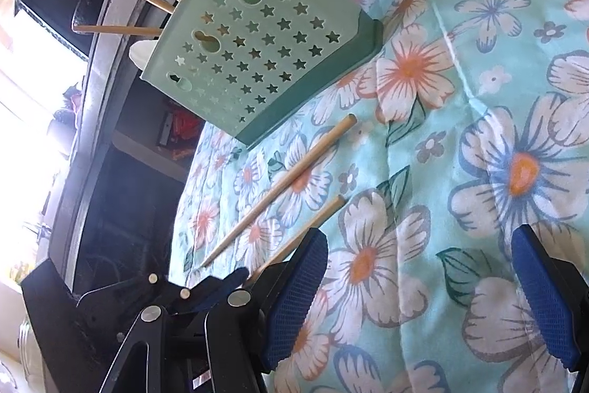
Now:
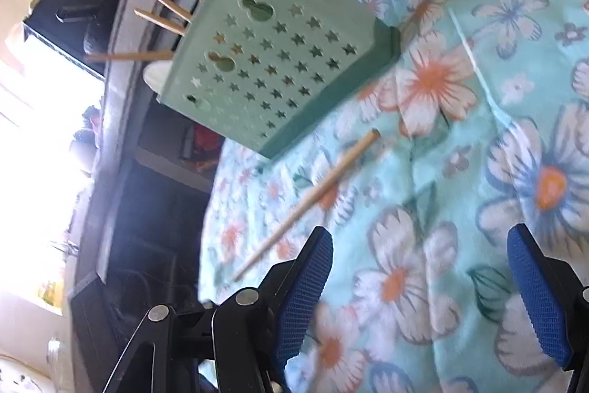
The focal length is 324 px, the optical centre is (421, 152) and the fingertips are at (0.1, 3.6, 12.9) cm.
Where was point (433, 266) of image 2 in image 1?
[404, 248]
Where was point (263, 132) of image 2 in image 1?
[242, 116]
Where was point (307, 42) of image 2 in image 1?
[292, 28]
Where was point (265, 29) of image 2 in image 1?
[252, 11]
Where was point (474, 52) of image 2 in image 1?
[454, 45]
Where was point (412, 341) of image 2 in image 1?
[378, 323]
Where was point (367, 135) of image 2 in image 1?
[344, 120]
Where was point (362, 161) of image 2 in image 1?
[338, 145]
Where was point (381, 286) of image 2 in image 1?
[350, 267]
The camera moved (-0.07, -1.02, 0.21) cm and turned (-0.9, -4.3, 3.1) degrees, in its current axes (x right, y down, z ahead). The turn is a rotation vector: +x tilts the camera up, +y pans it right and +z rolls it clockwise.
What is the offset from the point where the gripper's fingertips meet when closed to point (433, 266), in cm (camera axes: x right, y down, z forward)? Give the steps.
Match in image 1: (404, 248)
Lens distortion: too large to triangulate
Depth by eye ≈ 13.8 cm
Right of the camera ≈ 0.5 cm
Down from the camera ≈ 5.1 cm
From the fingertips = (right, down, depth) − fingertips = (0.5, 5.1, 13.8) − (0.1, 3.6, 12.9) = (0.4, 1.5, 0.9) cm
Between the fingers? maybe
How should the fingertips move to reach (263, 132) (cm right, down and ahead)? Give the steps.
Match in image 1: (242, 116)
Lens distortion: too large to triangulate
Depth by eye ≈ 27.2 cm
Right of the camera ≈ -14.6 cm
Down from the camera ≈ -1.8 cm
From the fingertips = (right, down, depth) − fingertips = (-14.6, -1.8, 27.2) − (0.1, 3.6, 12.9) = (-14.7, -5.4, 14.3) cm
Between the fingers? no
